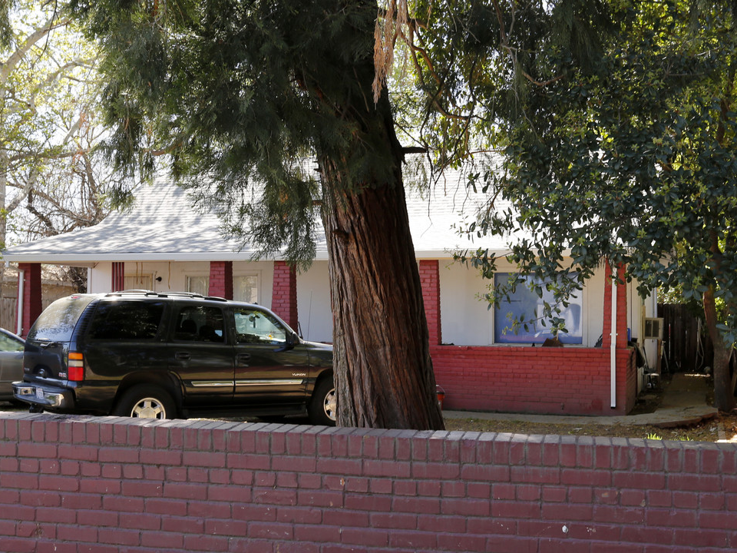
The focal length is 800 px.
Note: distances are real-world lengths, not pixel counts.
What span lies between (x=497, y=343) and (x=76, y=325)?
28.1 feet

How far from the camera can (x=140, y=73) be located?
5556 millimetres

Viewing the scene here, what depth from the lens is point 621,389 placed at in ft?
44.3

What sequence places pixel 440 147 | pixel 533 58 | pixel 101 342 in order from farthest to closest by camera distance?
pixel 101 342 > pixel 440 147 > pixel 533 58

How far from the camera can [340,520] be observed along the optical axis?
4.46 metres

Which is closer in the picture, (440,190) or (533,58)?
(533,58)

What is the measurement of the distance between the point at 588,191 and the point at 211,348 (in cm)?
686

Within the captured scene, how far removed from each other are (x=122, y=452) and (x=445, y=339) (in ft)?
38.7

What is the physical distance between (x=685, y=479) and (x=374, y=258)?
3.28 m

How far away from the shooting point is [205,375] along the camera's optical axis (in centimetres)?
1043

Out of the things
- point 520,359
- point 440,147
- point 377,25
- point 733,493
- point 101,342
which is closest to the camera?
point 733,493

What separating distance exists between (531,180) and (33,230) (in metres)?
25.8

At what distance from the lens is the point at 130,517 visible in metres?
4.71

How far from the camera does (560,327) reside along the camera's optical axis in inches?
203

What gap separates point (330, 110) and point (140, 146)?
2.00 metres

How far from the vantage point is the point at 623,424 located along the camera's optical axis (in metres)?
12.5

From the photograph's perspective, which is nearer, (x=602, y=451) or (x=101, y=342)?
(x=602, y=451)

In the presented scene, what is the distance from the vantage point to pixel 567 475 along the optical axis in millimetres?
4249

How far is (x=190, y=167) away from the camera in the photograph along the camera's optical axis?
6721 millimetres

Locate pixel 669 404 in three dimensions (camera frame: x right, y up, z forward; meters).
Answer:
(5.56, -2.36, 14.93)

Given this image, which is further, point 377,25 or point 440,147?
point 440,147

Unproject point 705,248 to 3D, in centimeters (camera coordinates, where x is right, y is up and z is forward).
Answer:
(194, 16, 467)

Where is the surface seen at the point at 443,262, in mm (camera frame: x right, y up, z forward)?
(1448, 275, 15590)
